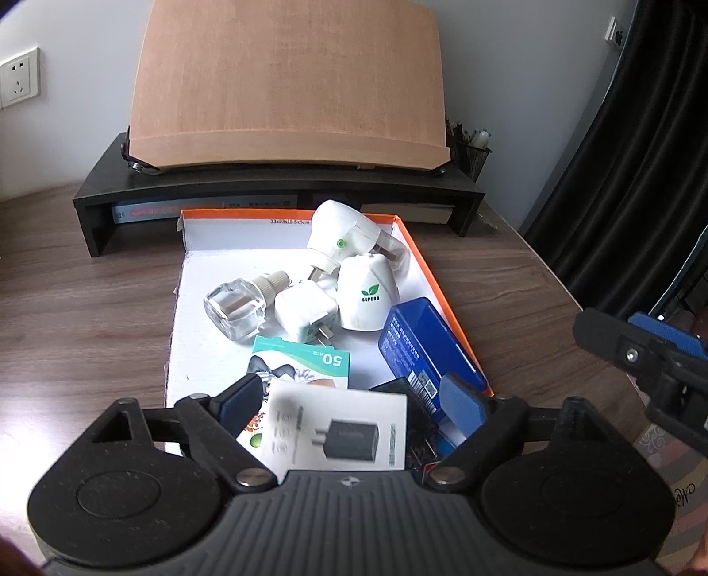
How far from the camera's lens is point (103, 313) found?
0.239m

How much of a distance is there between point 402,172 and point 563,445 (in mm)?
365

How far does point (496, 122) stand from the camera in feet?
1.856

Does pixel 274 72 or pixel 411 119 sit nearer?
pixel 274 72

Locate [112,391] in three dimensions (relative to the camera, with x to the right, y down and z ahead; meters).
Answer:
(-0.185, 0.069, 0.198)

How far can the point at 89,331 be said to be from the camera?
0.733ft

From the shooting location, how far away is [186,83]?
262 mm

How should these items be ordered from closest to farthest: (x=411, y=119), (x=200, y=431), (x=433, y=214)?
(x=200, y=431)
(x=411, y=119)
(x=433, y=214)

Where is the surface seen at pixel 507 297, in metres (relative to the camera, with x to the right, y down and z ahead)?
(0.194, -0.005, 0.382)

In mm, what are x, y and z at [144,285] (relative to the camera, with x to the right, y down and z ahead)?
(-201, -16, 273)

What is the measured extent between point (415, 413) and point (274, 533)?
0.168 m

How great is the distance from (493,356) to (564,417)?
0.246m

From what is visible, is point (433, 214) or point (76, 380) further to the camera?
point (433, 214)

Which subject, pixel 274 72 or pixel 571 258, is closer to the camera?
pixel 274 72

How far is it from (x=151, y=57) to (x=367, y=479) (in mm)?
416

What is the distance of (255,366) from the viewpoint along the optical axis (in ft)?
0.691

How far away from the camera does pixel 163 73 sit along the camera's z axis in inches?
9.78

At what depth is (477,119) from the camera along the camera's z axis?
0.550 metres

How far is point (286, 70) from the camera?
29.9 centimetres

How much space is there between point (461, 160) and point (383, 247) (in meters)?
0.335

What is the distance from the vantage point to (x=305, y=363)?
0.720ft

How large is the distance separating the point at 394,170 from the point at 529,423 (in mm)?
347

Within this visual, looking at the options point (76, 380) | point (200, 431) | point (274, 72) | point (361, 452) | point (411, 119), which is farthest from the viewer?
point (411, 119)
